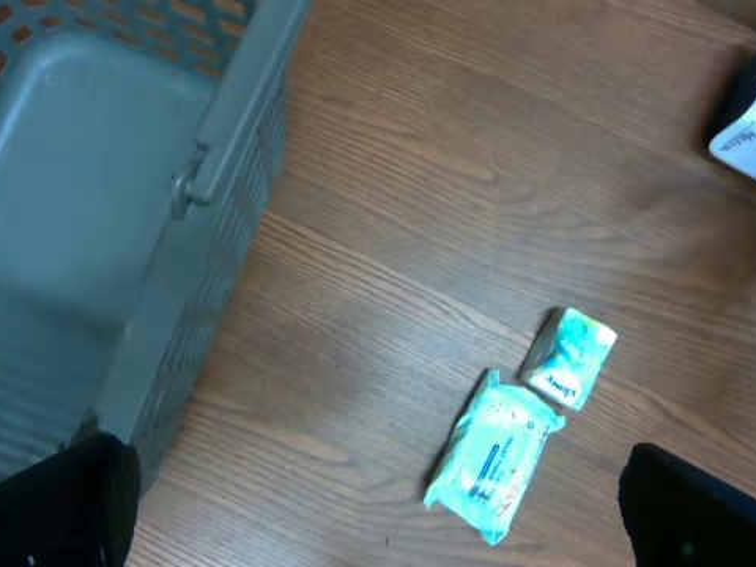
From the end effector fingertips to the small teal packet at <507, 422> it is 36.0 cm.
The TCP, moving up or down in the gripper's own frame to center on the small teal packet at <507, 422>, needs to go 21.9 cm down.
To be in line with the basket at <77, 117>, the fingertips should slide 24.9 cm left.
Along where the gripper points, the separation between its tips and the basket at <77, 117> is 37.0 cm.
